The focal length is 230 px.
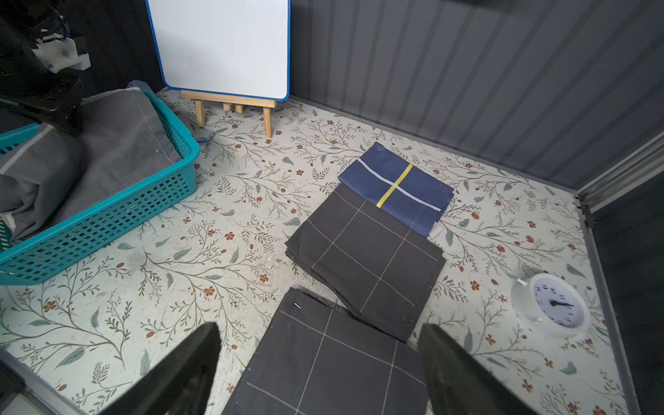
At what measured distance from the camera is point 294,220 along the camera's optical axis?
46.5 centimetres

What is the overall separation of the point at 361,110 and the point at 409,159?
0.205 m

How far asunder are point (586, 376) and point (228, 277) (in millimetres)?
565

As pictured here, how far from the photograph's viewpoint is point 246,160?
546 mm

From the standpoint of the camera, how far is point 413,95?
1.918ft

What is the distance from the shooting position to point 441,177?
1.811 ft

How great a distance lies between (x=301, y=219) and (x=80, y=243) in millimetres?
357

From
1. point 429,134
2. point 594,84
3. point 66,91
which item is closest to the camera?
point 66,91

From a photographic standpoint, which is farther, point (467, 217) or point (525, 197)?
point (525, 197)

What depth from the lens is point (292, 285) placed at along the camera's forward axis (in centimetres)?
39.5

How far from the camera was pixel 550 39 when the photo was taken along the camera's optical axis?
1.382 ft

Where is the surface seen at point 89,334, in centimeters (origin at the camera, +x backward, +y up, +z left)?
(-33.7, -17.8, 33.7)

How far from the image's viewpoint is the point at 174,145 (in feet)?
1.652

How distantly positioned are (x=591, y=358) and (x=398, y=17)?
0.653 meters

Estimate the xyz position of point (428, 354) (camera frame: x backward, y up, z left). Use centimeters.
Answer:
(-9.0, -5.4, -4.1)

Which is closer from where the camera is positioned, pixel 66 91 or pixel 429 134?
pixel 66 91

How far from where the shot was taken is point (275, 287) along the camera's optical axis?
0.391 m

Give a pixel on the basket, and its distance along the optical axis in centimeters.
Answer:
(108, 222), 37.9 centimeters
